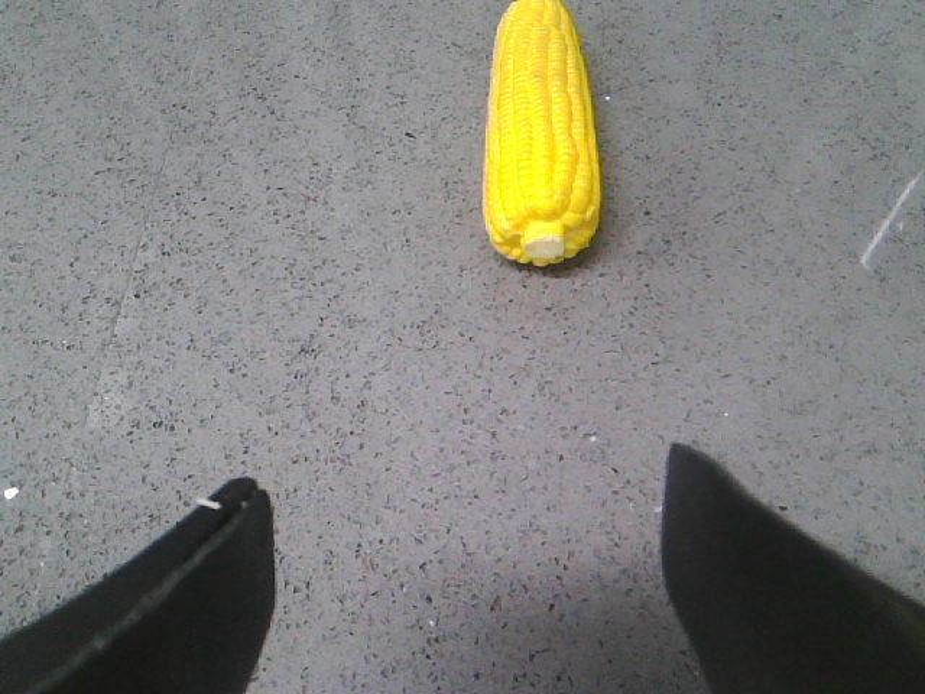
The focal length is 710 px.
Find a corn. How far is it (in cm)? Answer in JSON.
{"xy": [541, 191], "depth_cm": 28.6}
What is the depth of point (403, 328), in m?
0.304
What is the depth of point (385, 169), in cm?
35.5
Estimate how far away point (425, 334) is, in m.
0.303
